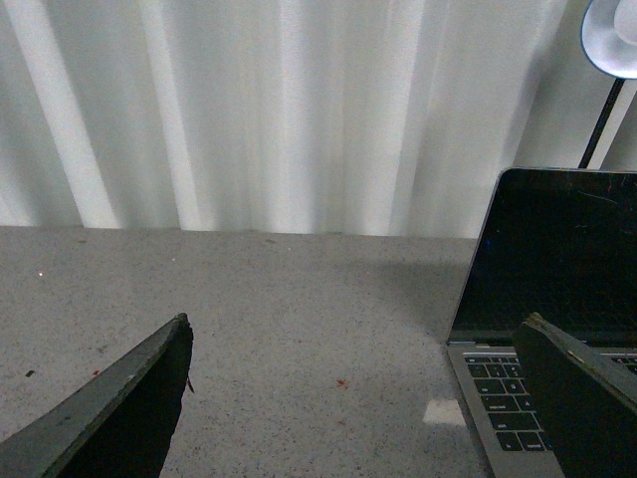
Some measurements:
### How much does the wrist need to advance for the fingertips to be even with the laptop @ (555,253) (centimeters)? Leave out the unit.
23.0

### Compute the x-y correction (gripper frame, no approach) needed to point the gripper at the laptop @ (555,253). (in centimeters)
right 20.8, then down 11.7

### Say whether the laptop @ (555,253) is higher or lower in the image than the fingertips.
higher

